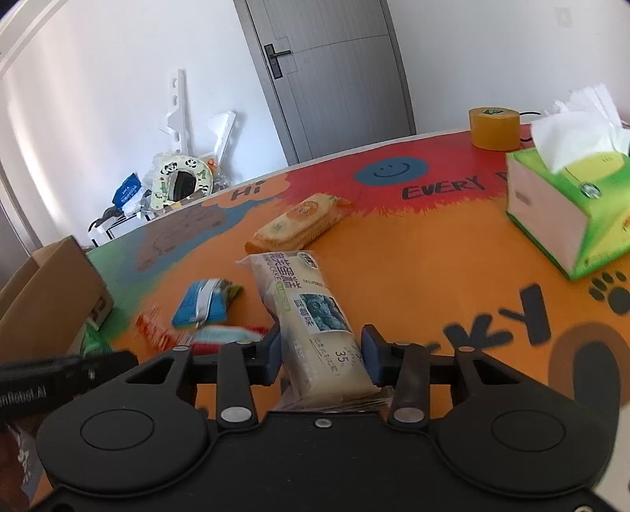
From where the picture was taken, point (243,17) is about 124.2 cm away.
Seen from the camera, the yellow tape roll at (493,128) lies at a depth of 32.2 cm.
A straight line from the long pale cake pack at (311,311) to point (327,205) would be 15.3 cm long.
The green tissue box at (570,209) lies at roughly 13.1 cm from the camera.
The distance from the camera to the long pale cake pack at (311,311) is 13.6 cm.
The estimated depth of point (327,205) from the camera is 27.0 cm.
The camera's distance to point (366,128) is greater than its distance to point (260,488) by 170.5 cm.
